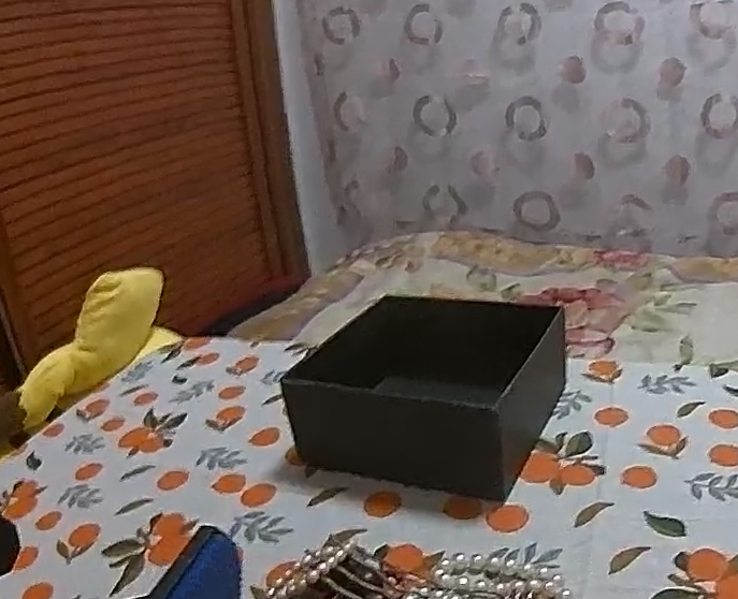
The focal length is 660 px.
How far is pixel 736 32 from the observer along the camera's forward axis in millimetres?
1719

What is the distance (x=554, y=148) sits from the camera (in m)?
2.113

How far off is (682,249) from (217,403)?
1.954 metres

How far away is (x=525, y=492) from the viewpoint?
0.325 m

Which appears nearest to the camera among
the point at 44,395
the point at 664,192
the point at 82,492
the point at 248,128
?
the point at 82,492

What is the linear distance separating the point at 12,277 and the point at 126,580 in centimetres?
74.4

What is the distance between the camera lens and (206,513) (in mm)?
351

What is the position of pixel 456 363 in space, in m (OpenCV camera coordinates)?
(0.058, 0.043, 0.441)

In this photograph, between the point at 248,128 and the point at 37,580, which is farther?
the point at 248,128

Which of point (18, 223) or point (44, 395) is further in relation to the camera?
point (18, 223)

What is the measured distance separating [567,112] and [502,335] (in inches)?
72.49

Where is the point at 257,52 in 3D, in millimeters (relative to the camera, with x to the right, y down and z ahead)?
(-268, -556, 1416)

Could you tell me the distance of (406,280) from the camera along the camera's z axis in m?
1.399

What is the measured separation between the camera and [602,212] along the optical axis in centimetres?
211.7

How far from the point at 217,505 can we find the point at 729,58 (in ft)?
6.701

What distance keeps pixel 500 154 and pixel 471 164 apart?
0.368 feet

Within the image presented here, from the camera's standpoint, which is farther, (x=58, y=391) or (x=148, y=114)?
(x=148, y=114)

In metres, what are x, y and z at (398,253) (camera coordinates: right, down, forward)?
(0.066, -0.105, 1.525)

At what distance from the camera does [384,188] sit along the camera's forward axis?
2437mm

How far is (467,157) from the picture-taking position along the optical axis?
88.85 inches

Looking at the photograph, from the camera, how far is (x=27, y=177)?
918 mm

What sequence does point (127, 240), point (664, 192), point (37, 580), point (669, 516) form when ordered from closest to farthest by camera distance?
point (669, 516) → point (37, 580) → point (127, 240) → point (664, 192)

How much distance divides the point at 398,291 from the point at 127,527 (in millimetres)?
1045
